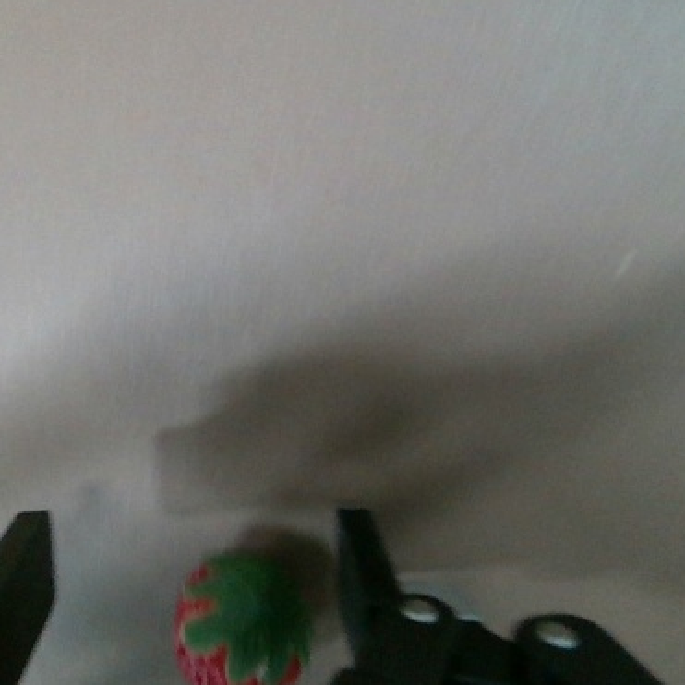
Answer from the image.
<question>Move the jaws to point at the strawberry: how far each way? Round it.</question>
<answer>1 cm right, 1 cm down.</answer>
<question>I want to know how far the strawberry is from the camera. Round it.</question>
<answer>15 cm.</answer>
